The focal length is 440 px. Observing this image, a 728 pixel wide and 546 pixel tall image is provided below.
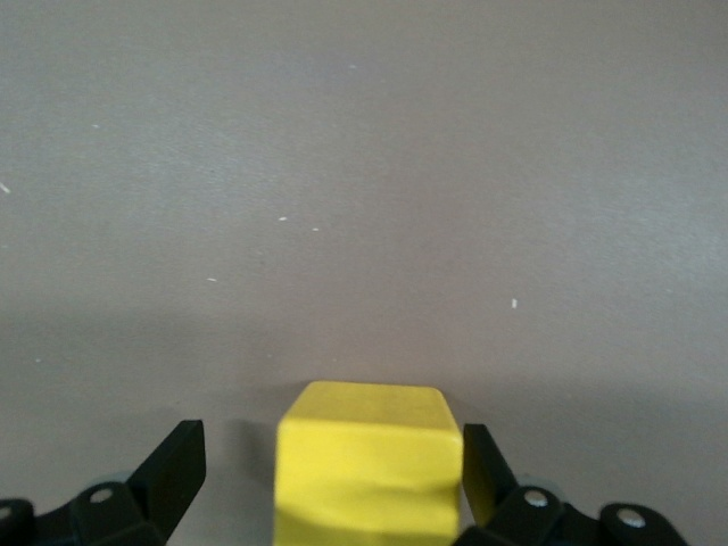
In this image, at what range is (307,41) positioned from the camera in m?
0.16

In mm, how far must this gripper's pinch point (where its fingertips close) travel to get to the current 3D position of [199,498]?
58

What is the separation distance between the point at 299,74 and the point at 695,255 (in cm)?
15.9

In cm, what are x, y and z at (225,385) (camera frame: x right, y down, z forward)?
(-5.3, 4.1, 16.4)

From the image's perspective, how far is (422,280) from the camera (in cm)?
16.1

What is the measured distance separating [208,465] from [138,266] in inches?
3.14

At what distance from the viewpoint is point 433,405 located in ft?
0.45

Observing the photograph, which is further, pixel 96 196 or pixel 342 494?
pixel 96 196

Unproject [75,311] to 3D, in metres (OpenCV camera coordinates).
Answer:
(-0.112, 0.014, 0.168)

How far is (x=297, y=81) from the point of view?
0.16 m

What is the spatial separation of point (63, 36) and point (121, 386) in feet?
0.45

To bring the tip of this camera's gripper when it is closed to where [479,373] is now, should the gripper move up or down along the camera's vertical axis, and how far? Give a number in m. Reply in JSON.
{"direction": "up", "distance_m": 0.024}

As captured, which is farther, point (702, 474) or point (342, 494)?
point (702, 474)

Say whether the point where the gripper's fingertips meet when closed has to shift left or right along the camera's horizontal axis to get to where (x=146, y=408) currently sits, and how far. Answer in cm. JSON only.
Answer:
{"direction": "left", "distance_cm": 7.3}

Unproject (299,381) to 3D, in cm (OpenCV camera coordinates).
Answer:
(-2.5, 4.0, 16.3)

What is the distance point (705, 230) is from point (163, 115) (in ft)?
0.67

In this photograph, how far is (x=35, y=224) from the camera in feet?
0.55

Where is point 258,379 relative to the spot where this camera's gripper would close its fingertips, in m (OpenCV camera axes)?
(-0.029, -0.021, 0.000)

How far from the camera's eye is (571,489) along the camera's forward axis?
15.8 cm

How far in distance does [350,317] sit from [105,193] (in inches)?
4.15

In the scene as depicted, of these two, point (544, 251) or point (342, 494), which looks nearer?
point (342, 494)

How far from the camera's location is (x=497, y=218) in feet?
0.52

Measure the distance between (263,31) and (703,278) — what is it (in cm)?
18.5

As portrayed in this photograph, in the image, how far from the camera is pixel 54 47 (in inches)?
6.64

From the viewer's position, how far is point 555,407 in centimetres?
15.8
